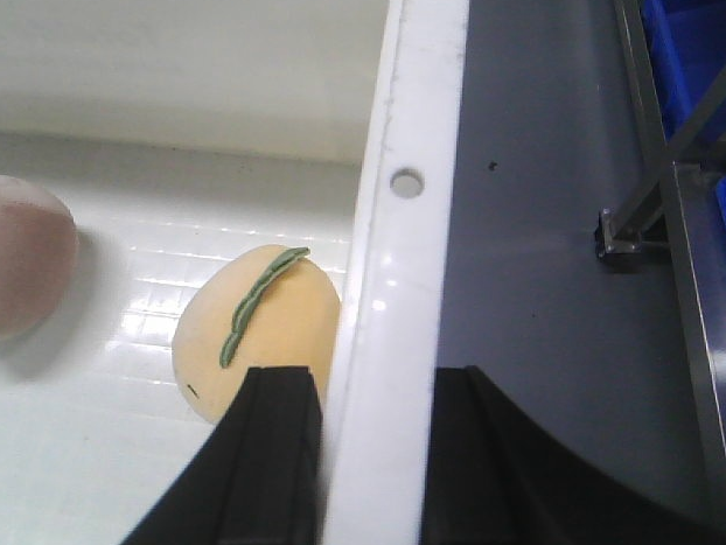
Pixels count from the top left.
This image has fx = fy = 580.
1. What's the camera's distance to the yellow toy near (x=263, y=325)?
25.4 cm
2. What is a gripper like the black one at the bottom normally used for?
It is used for grasping and moving objects.
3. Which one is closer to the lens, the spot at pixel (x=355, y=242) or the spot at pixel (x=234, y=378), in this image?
the spot at pixel (x=355, y=242)
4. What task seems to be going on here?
Possibly picking or placing items in a container.
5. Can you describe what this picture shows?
A black two-fingered gripper is over the white rim of a pale container holding a rounded yellow-orange object with a green strip on it and a pinkish object, with a dark grey surface outside the container.
